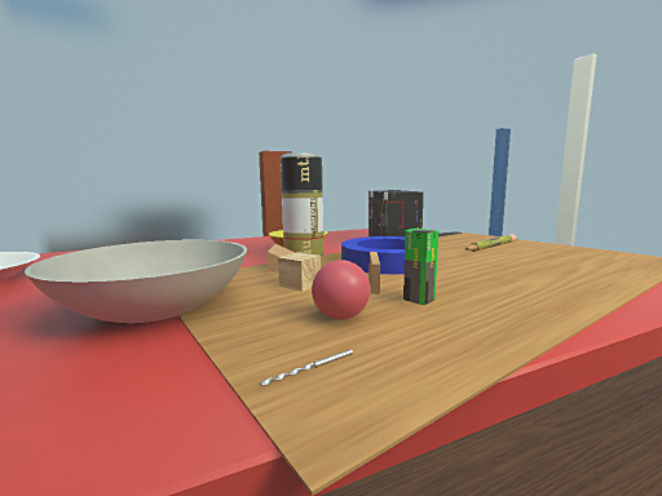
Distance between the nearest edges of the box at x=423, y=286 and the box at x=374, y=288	25 mm
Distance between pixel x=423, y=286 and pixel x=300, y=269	109 mm
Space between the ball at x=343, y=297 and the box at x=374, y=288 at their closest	41 mm
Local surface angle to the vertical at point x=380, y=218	0 deg
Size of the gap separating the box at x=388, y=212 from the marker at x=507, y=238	67 mm
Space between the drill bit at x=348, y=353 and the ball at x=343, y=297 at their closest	37 mm
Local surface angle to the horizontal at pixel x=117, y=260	59 deg
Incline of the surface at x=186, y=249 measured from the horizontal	62 deg
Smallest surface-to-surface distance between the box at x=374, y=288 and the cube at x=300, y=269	48 mm
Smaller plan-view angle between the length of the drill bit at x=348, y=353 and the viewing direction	55 deg
